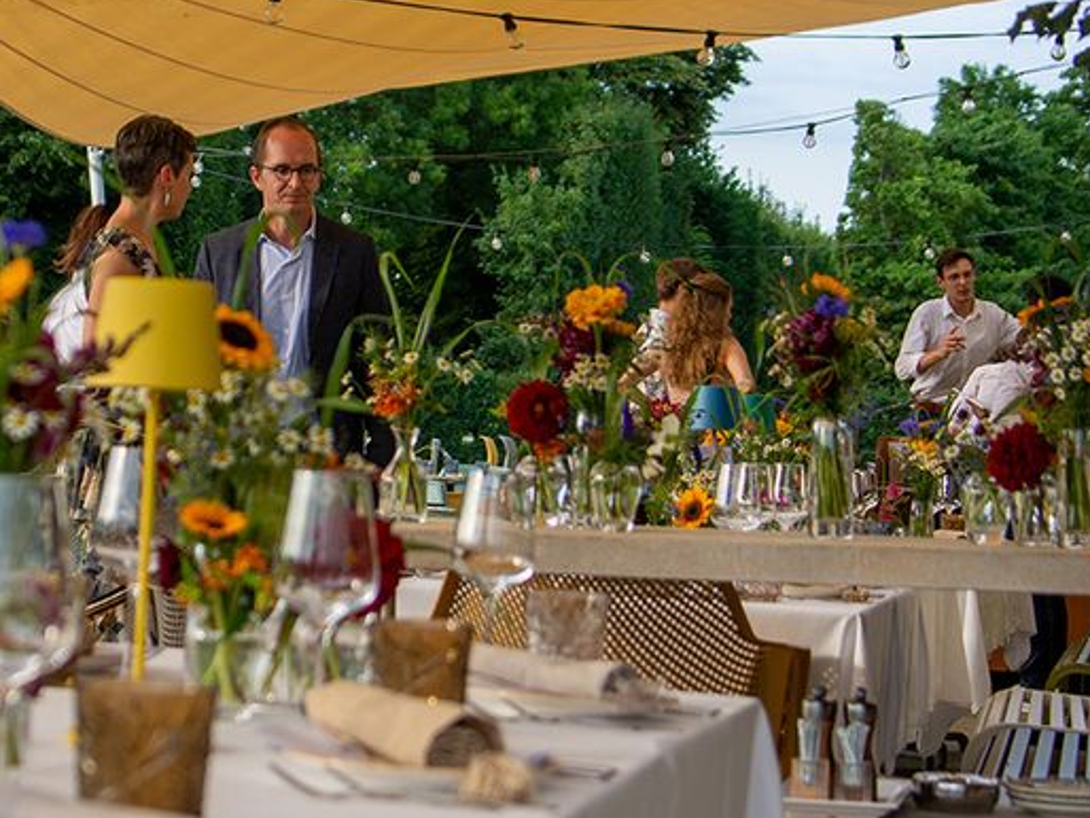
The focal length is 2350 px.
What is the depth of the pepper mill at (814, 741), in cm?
358.8
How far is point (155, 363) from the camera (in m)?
2.20
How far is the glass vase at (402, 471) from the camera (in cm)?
455.9
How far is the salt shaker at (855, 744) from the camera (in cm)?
356.2
